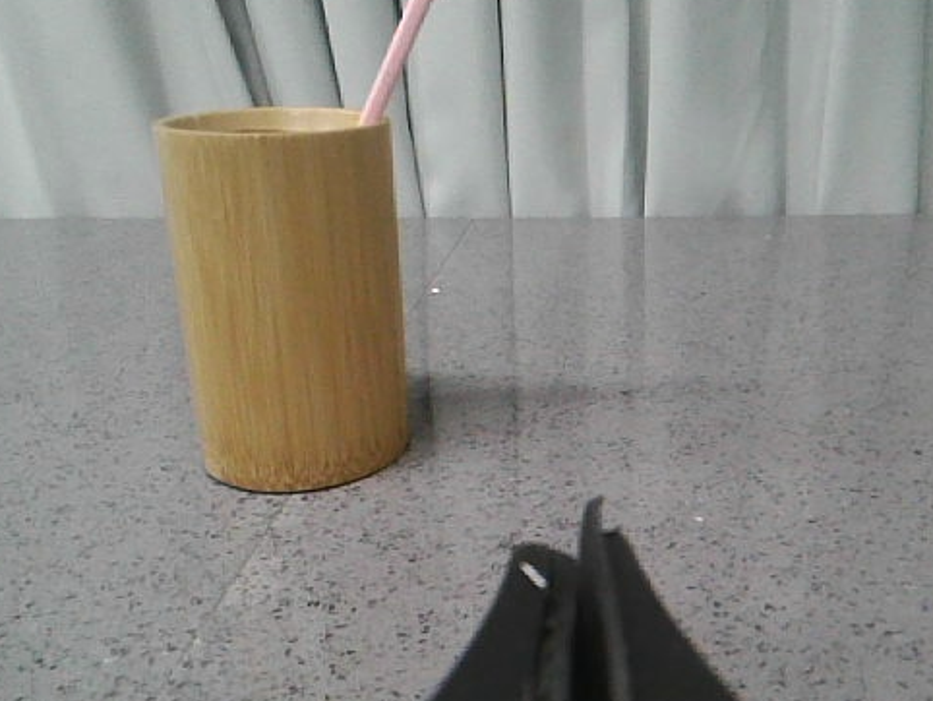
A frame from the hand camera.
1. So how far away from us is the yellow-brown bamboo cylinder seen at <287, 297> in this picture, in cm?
32.5 centimetres
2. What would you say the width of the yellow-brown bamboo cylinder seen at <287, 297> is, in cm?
7.8 centimetres
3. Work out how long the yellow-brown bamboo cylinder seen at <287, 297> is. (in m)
0.150 metres
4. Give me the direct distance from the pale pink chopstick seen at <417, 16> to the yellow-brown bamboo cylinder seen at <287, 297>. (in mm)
107 millimetres
